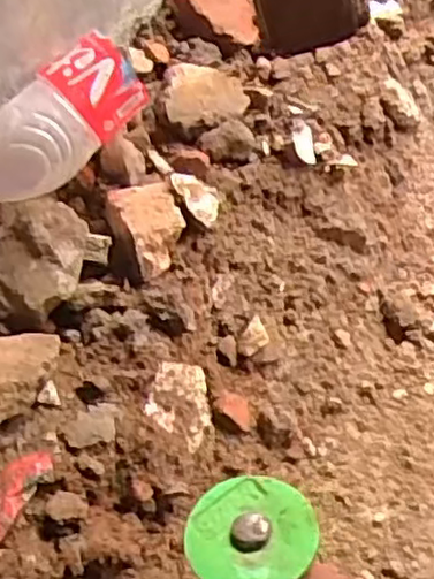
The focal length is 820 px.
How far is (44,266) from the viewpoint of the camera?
0.705m

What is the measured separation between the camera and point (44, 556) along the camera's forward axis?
59.5 centimetres

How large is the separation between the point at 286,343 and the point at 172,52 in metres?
0.382

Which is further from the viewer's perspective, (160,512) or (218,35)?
(218,35)

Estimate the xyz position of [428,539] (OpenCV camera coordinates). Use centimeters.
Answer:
(19.0, 22.4, 72.5)

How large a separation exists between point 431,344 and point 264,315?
193 millimetres

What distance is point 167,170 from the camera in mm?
882

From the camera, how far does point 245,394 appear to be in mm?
816

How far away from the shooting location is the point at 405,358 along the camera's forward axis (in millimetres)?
887

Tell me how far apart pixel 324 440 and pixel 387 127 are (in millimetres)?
431

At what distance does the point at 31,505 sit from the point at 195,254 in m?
0.314

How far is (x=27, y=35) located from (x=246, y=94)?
25.5 centimetres

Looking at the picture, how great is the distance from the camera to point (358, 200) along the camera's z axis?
3.240 ft

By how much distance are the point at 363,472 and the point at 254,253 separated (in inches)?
10.23

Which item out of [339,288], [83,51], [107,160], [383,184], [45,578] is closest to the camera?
[45,578]

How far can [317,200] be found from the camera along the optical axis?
93.3cm

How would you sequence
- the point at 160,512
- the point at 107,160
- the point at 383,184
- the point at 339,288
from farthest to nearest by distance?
the point at 383,184 → the point at 339,288 → the point at 107,160 → the point at 160,512

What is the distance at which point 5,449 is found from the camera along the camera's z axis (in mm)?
645

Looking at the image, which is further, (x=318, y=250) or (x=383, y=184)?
(x=383, y=184)

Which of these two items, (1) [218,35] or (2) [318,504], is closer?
(2) [318,504]

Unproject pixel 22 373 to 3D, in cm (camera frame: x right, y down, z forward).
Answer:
(-15.5, 6.7, 65.4)

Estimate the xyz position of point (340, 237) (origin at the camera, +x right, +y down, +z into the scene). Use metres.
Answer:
(0.142, -0.059, 0.937)

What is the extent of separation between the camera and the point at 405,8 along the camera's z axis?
50.15 inches
